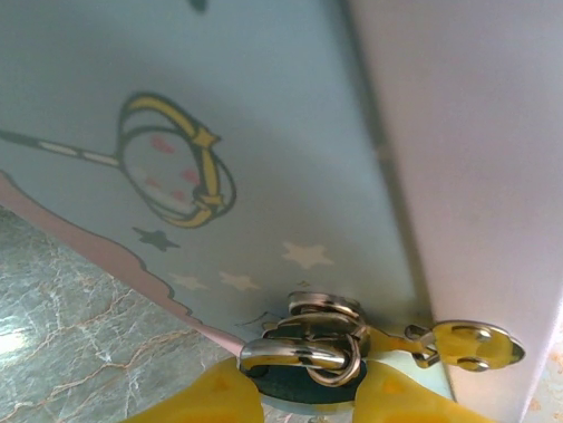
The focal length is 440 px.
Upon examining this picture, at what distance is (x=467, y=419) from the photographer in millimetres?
66

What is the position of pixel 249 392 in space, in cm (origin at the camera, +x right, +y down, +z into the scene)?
(-0.6, 3.2, 7.8)

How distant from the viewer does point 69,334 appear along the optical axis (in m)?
0.13

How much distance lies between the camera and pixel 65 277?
0.12m

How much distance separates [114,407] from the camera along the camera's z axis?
5.80 inches

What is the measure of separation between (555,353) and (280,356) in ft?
1.93

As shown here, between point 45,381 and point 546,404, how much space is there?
1.992ft

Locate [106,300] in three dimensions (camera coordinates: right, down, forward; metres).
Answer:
(-0.053, 0.027, 0.134)

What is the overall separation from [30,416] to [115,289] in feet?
0.14

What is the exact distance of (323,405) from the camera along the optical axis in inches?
3.27

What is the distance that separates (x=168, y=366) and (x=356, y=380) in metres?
0.10

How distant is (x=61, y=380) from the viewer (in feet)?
0.42

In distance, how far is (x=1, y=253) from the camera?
10.7 cm

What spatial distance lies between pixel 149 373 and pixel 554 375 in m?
0.56

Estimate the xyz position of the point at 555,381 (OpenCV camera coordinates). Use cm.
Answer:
(34.6, 21.4, 52.5)

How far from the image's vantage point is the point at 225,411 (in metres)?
0.07

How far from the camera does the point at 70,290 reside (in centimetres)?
12.4
